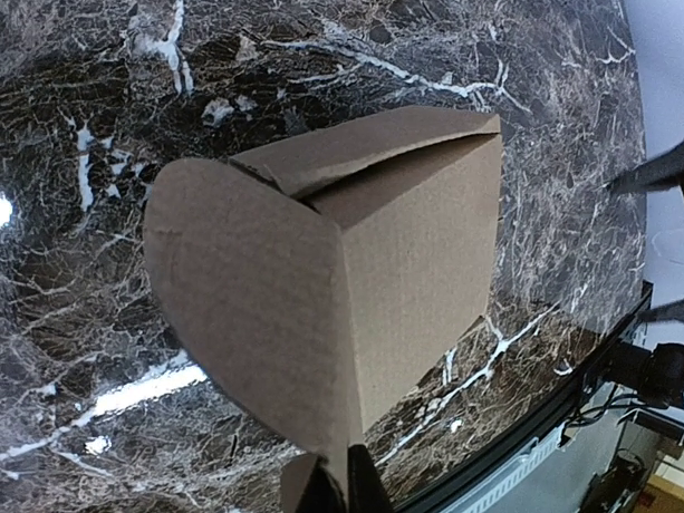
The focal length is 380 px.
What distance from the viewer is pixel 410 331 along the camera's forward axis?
0.447 feet

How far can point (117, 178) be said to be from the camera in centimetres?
15.5

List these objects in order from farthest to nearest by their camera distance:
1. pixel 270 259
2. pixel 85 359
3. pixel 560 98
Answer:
pixel 560 98
pixel 85 359
pixel 270 259

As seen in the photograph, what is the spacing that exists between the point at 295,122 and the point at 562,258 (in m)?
0.301

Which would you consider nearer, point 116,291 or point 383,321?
point 383,321

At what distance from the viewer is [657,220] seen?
1.668ft

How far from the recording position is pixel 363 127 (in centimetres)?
15.0

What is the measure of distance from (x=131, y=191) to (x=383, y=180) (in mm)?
119

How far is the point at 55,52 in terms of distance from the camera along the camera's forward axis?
126mm

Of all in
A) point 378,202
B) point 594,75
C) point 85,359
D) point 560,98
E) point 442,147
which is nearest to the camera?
point 378,202

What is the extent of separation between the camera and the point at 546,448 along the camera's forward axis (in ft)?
1.373

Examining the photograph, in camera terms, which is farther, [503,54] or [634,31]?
[634,31]

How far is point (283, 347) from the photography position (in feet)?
0.253

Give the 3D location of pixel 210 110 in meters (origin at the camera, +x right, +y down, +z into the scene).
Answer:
(-0.064, -0.071, 0.170)

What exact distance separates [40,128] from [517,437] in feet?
1.618

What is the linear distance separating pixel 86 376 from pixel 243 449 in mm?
104

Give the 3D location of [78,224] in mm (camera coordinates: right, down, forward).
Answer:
(-123, -15, 149)

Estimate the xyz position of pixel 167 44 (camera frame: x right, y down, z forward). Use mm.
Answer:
(-84, -103, 153)

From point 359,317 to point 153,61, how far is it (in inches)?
5.97

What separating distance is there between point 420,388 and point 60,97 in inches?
11.48

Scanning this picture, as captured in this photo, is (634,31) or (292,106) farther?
(634,31)

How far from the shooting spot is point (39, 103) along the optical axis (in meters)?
0.128

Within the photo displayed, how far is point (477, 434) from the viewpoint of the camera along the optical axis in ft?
1.070
